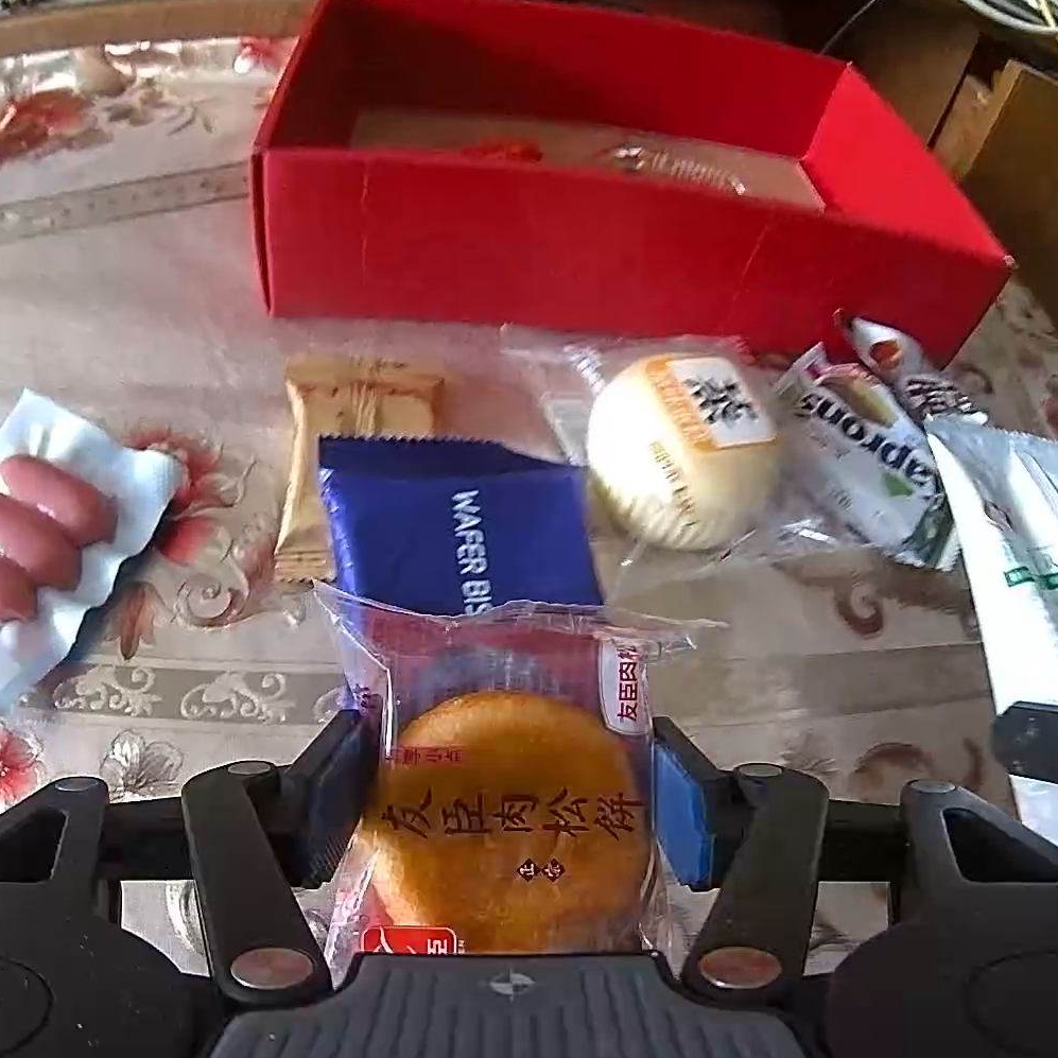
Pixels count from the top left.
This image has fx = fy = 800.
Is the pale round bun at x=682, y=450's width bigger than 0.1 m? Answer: no
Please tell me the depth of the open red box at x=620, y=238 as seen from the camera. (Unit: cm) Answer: I'd estimate 24.9 cm.
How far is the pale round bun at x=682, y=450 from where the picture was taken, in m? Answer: About 0.214 m.
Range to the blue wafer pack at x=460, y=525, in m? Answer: Estimated at 0.212 m.
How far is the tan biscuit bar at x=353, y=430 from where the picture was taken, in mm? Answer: Estimated at 231 mm.
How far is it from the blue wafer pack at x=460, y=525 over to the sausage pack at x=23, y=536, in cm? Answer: I'd say 12.2 cm.
